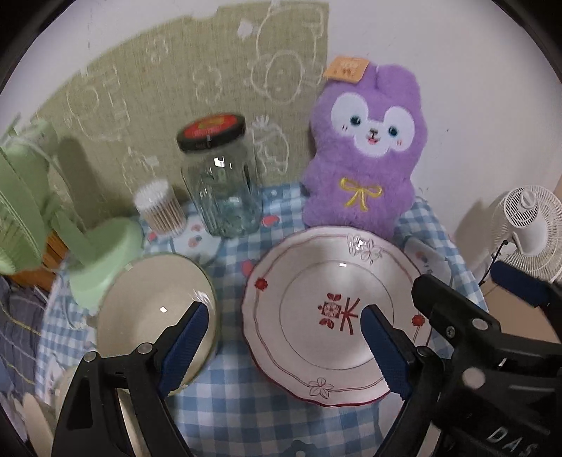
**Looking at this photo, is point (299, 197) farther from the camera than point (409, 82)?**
Yes.

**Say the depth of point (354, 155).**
8 inches.

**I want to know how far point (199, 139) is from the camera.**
6 inches.

